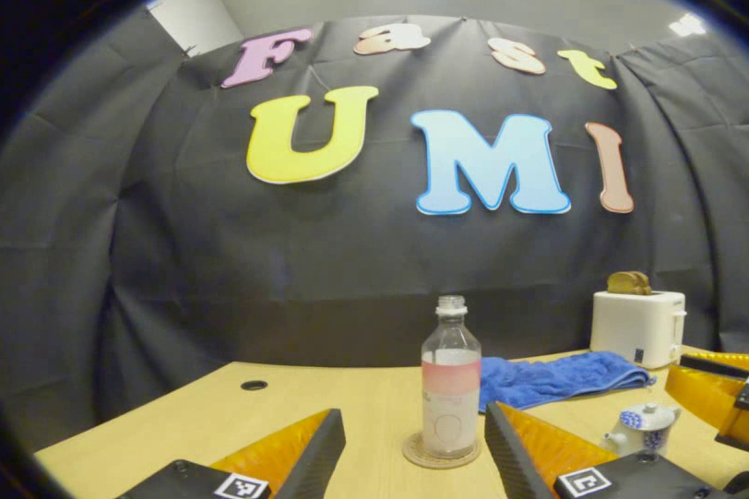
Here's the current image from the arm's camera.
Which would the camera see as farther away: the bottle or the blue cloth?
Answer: blue cloth
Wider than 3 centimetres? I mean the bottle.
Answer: yes
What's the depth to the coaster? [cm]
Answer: 31
